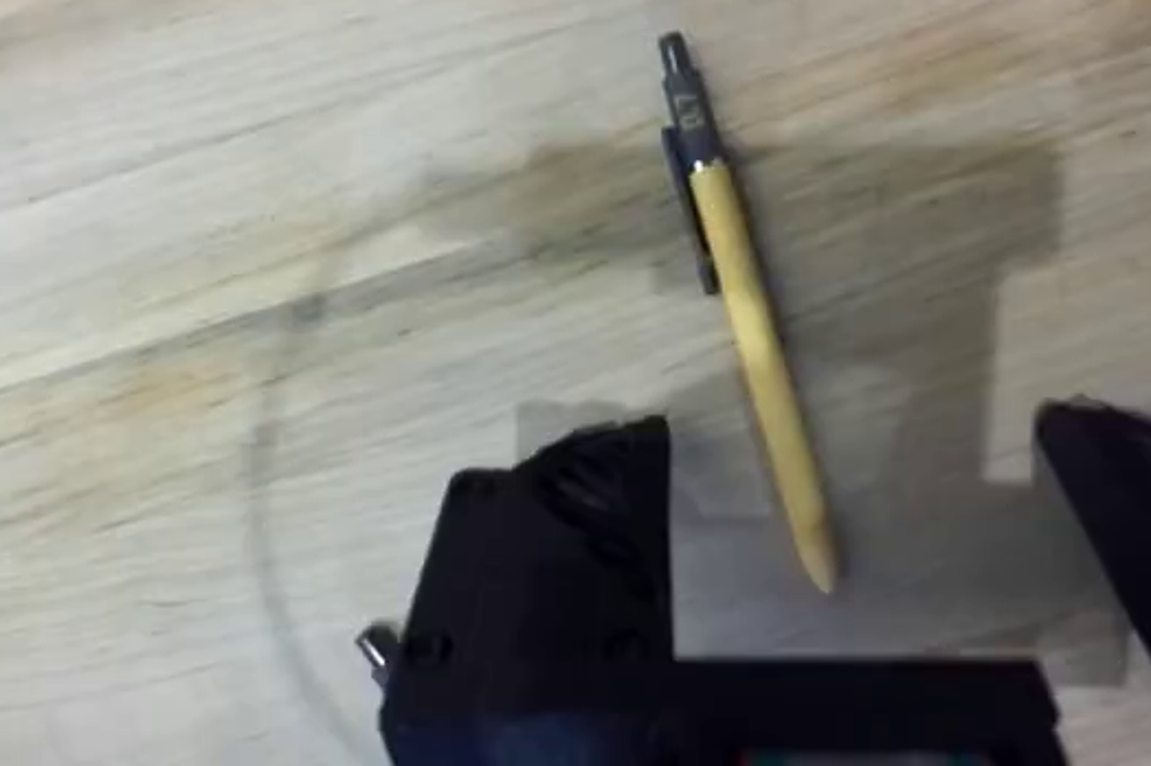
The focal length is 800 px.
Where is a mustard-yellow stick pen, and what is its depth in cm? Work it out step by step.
Pixel: (750, 336)
Opposite edges: (664, 37), (825, 591)
Apparent span = sqrt((825 - 664)**2 + (591 - 37)**2) = 577 px
Actual span ~ 14.8 cm
Depth = focal length * actual span / apparent span = 800 * 14.8 / 577 = 20.5 cm
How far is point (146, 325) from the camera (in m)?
0.220
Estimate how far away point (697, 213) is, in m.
0.203
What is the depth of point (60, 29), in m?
0.213
